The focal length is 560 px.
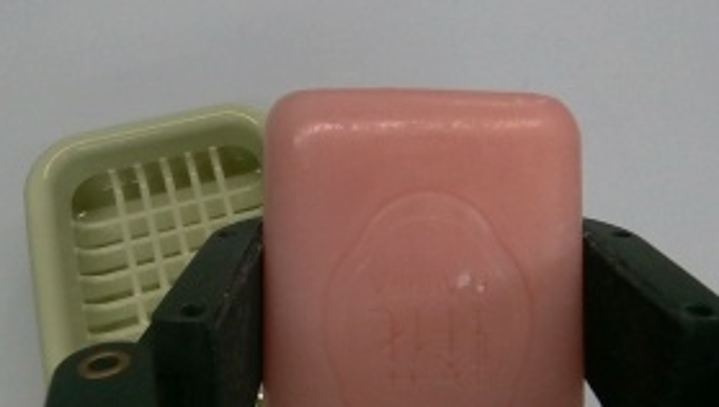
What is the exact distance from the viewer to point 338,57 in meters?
0.248

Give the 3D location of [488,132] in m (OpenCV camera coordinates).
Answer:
(0.019, -0.011, 0.084)

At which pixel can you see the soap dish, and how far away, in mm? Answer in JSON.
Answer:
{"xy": [132, 227], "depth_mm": 187}

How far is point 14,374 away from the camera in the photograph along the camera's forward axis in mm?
178

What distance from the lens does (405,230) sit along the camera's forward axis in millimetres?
82

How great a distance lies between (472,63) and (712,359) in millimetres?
205

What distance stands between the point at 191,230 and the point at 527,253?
5.20 inches

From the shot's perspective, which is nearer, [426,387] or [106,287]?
[426,387]

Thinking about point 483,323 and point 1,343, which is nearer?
point 483,323

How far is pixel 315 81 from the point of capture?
0.241 meters

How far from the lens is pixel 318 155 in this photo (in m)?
0.083

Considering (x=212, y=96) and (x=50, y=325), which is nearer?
(x=50, y=325)

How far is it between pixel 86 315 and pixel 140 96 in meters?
0.099

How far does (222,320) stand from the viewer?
69 mm

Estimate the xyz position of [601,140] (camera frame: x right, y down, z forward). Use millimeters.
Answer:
(106, -27, 245)

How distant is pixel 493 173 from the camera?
0.276ft

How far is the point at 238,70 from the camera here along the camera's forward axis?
0.239 m
